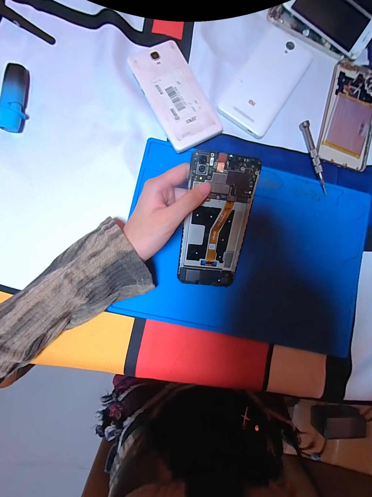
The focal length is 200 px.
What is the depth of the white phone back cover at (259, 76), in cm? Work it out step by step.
Edge pixels: (293, 40), (236, 125)
Actual span across the line of sight ≈ 14.2 cm
Span in the image = √((293 − 236)² + (125 − 40)²) = 102 px
Depth = focal length × actual span ÷ span in the image = 200 × 14.2 ÷ 102 = 27.8 cm
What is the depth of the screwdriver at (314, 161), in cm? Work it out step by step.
Edge pixels: (303, 121), (325, 194)
Actual span across the line of sight ≈ 10.6 cm
Span in the image = √((325 − 303)² + (194 − 121)²) = 76 px
Depth = focal length × actual span ÷ span in the image = 200 × 10.6 ÷ 76 = 27.9 cm
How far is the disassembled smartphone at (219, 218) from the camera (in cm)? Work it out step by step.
Edge pixels: (226, 153), (211, 286)
Actual span across the line of sight ≈ 14.9 cm
Span in the image = √((226 − 211)² + (286 − 153)²) = 134 px
Depth = focal length × actual span ÷ span in the image = 200 × 14.9 ÷ 134 = 22.2 cm
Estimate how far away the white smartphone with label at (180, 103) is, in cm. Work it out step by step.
Edge pixels: (150, 48), (202, 142)
Actual span across the line of sight ≈ 14.2 cm
Span in the image = √((202 − 150)² + (142 − 48)²) = 107 px
Depth = focal length × actual span ÷ span in the image = 200 × 14.2 ÷ 107 = 26.5 cm
